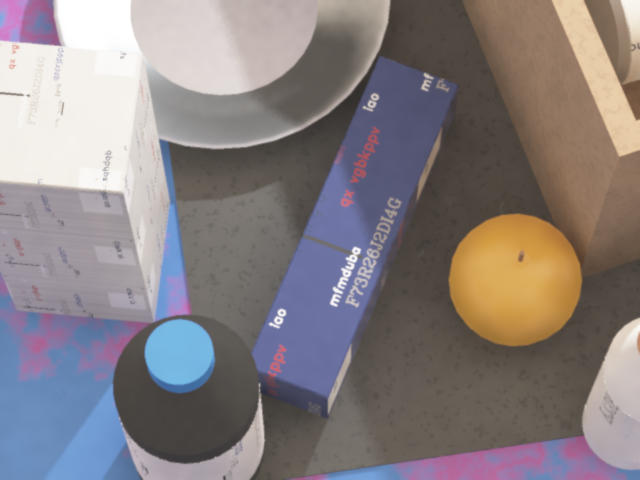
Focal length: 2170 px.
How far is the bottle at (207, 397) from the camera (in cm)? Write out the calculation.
Actual span ~ 6.7 cm
Edge pixels: (114, 397), (260, 397)
Span in the image = 260 - 114 = 146 px
Depth = focal length * actual span / span in the image = 2170 * 6.7 / 146 = 99.6 cm
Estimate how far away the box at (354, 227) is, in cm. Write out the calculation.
Actual span ~ 18.7 cm
Edge pixels: (283, 401), (420, 71)
Span in the image = sqrt((420 - 283)**2 + (401 - 71)**2) = 357 px
Depth = focal length * actual span / span in the image = 2170 * 18.7 / 357 = 113.7 cm
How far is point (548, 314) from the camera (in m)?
1.085
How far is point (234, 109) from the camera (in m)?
1.167
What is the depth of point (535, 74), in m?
1.089
